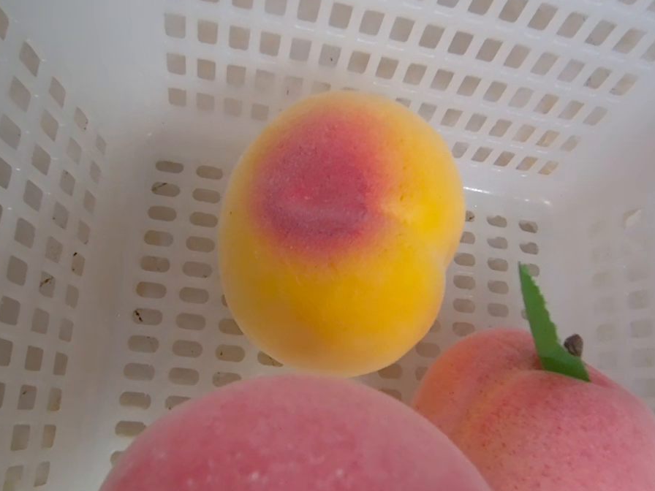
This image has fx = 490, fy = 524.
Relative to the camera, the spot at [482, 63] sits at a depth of 176 millimetres.
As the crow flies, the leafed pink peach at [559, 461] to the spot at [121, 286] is 140 millimetres.
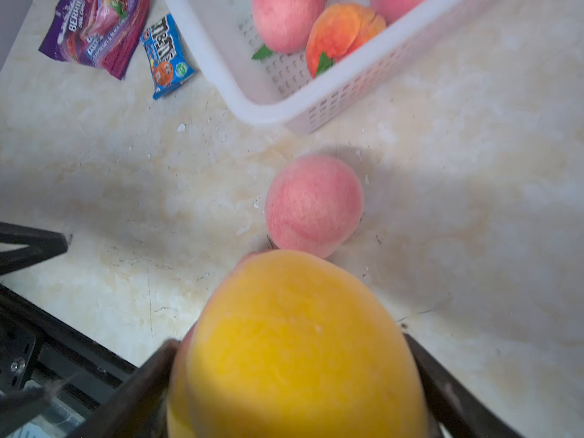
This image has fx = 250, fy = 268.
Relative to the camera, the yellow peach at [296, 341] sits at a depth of 65 millimetres.
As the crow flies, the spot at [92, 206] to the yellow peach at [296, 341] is 378 millimetres.
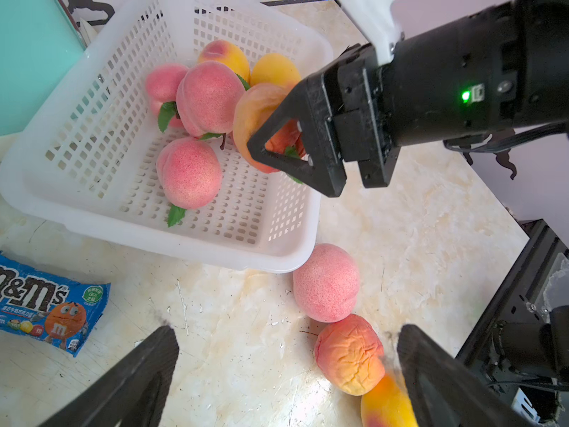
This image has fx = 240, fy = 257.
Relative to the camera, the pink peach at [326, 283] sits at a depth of 255 millimetres.
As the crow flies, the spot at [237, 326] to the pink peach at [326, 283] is 118 millimetres.
